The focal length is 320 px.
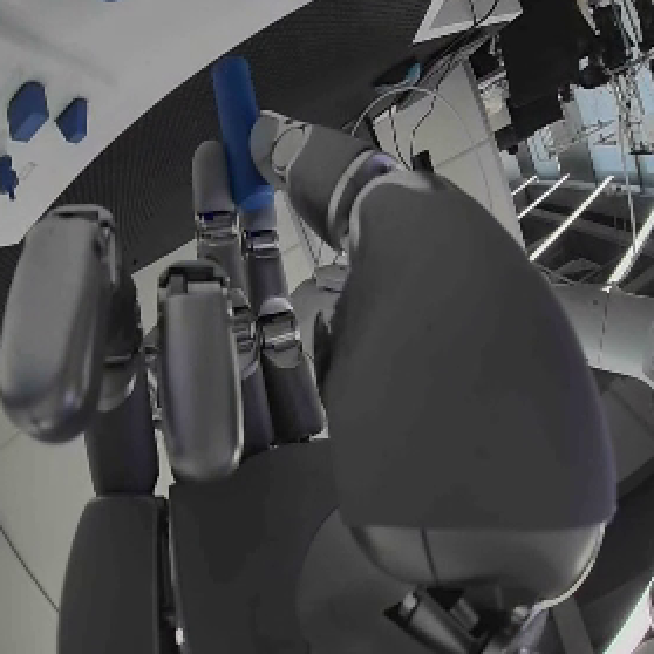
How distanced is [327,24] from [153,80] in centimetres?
16.7

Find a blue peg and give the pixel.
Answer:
(235, 130)

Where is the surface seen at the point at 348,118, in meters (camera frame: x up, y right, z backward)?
(0.409, 0.052, -0.701)

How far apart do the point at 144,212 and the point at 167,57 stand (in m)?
0.352

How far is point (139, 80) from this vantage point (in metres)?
0.163

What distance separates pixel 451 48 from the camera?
18.65 inches

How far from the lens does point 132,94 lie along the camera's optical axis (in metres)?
0.172

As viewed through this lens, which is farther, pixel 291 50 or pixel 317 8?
pixel 291 50

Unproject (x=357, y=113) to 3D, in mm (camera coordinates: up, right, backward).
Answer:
(419, 76, -697)

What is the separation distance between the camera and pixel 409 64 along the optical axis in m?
0.464

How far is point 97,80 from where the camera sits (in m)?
0.135

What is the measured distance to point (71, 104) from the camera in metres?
0.133

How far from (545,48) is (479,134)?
0.418m

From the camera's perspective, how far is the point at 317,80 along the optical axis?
0.368 metres

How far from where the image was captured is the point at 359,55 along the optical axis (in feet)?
1.133

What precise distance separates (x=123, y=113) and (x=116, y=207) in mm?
208

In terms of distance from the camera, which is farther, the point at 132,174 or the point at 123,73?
the point at 132,174

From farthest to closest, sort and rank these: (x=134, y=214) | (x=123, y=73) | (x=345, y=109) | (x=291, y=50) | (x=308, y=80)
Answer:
(x=345, y=109) → (x=134, y=214) → (x=308, y=80) → (x=291, y=50) → (x=123, y=73)
